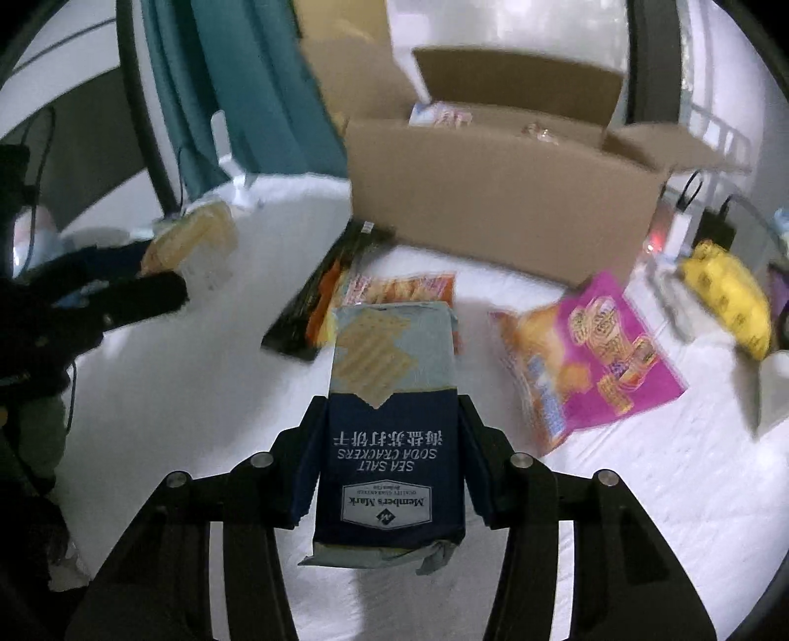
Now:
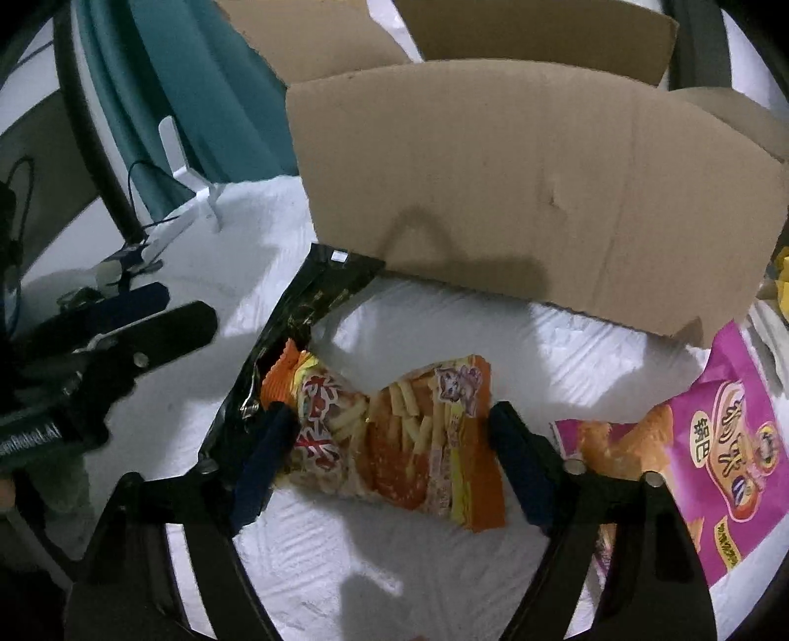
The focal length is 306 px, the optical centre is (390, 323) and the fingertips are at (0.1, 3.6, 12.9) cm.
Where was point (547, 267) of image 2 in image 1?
[500, 240]
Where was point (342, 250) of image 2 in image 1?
[370, 221]
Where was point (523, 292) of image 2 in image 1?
[482, 252]
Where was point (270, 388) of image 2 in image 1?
[325, 285]
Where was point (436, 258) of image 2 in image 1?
[429, 229]
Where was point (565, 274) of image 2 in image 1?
[512, 245]
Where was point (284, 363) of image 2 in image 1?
[333, 272]
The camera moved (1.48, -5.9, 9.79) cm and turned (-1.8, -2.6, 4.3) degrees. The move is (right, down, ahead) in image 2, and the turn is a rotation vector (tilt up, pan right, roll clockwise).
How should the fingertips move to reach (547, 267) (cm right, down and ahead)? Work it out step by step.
Same point in image 1: (500, 240)
Lens distortion: too large to triangulate
Estimated depth ≈ 12.5 cm
Right of the camera ≈ 7.1 cm
Down from the camera ≈ -2.6 cm
From the fingertips = (right, down, depth) − fingertips = (7.1, -2.6, 12.5) − (0.1, 3.6, 12.9) = (7.0, -6.2, -0.4) cm
Would the fingertips close on that exact spot? no
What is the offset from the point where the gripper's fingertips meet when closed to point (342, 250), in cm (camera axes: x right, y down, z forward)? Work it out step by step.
Same point in image 1: (370, 221)
Lens distortion: too large to triangulate
Estimated depth ≈ 17.0 cm
Right of the camera = (x − centre x) × depth / focal length = (342 − 390) × 17.0 / 306 = -2.7 cm
Down from the camera = (y − centre y) × depth / focal length = (250 − 323) × 17.0 / 306 = -4.1 cm
From the fingertips = (right, down, depth) − fingertips = (-2.7, -4.1, 17.0) − (0.1, 3.6, 12.9) = (-2.8, -7.7, 4.1) cm
Would the fingertips close on that exact spot? no
